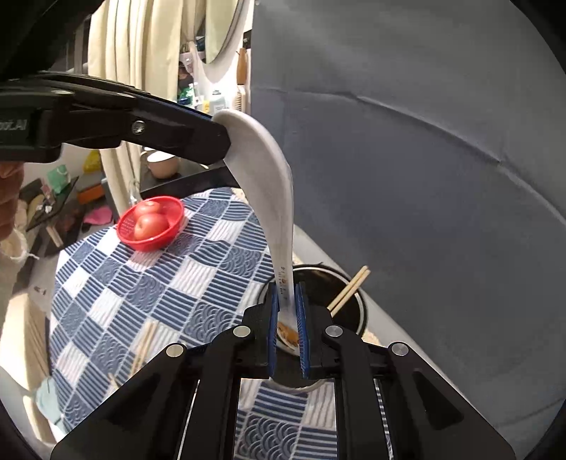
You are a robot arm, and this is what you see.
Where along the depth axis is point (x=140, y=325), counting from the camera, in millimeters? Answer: 298
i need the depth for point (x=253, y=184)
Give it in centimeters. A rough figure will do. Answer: 9
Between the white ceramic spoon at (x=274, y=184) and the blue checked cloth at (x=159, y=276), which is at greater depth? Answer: blue checked cloth
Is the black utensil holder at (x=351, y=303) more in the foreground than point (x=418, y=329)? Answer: yep
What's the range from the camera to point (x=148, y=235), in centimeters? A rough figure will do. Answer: 39
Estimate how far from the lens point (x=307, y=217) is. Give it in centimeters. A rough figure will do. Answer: 47
